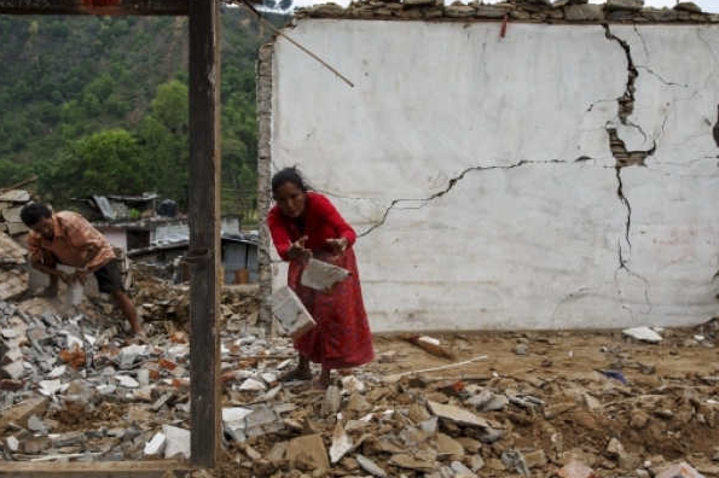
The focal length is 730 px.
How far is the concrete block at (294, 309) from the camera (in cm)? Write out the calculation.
Edges: (274, 290), (304, 333)
Actual size ≈ 30.5 cm
Size in pixels = √((304 − 274)² + (333 − 290)²) = 52 px
Distance = focal length × actual size / size in pixels = 730 × 30.5 / 52 = 428.2 cm
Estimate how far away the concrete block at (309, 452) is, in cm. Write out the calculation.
Edges: (285, 453), (328, 453)
Actual size ≈ 20.8 cm
Size in pixels = 328 − 285 = 43 px
Distance = focal length × actual size / size in pixels = 730 × 20.8 / 43 = 353.1 cm
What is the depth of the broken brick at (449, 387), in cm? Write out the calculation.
Edges: (436, 390), (465, 385)
Actual size ≈ 17.7 cm
Size in pixels = √((465 − 436)² + (390 − 385)²) = 29 px
Distance = focal length × actual size / size in pixels = 730 × 17.7 / 29 = 445.6 cm
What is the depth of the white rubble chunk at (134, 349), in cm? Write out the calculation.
Edges: (120, 349), (145, 349)
Actual size ≈ 22.4 cm
Size in pixels = 145 − 120 = 25 px
Distance = focal length × actual size / size in pixels = 730 × 22.4 / 25 = 654.1 cm
